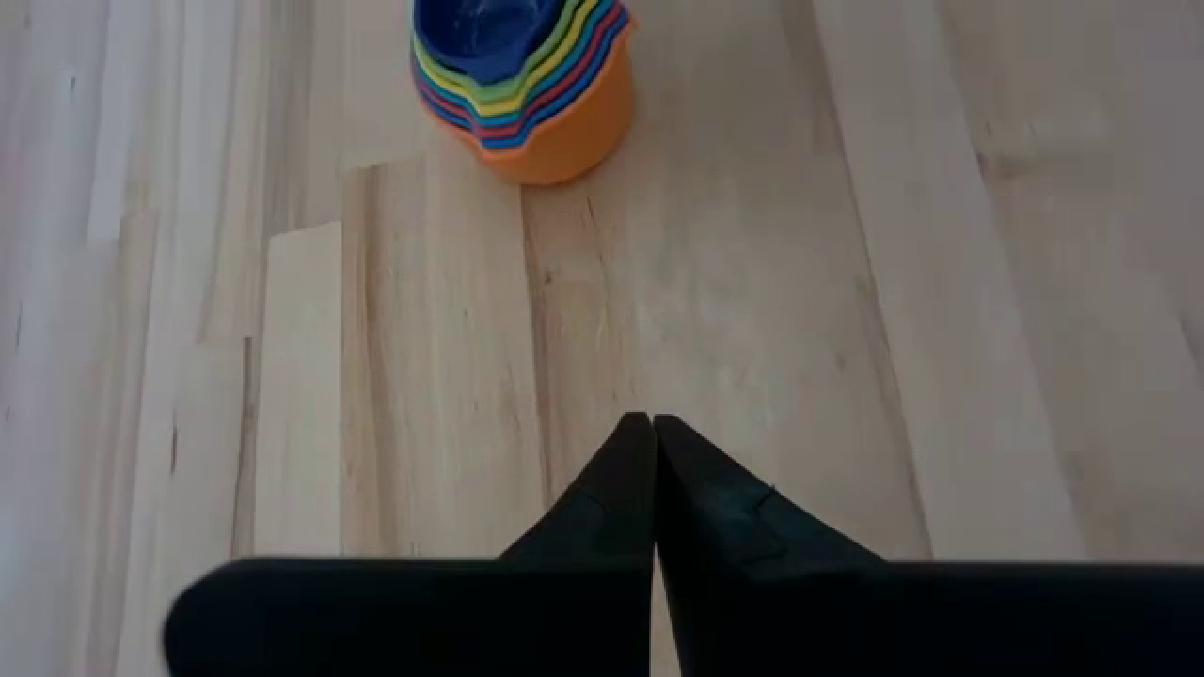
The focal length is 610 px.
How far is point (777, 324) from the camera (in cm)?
23.8
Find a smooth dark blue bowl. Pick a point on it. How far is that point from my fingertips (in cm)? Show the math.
Where the fingertips would meet: pixel (662, 451), depth: about 11.0 cm
Smooth dark blue bowl: pixel (478, 34), depth: about 22.1 cm
Ahead = object depth - fingertip depth = 22.1 - 11.0 = 11.1 cm
Right of the fingertips: about -5.6 cm
Down from the fingertips: about -13.2 cm
Total distance = sqrt(ahead^2 + right^2 + down^2) = sqrt(11.1^2 + (-5.6)^2 + (-13.2)^2) = 18.1 cm
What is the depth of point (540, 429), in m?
0.250
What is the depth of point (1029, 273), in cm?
22.1
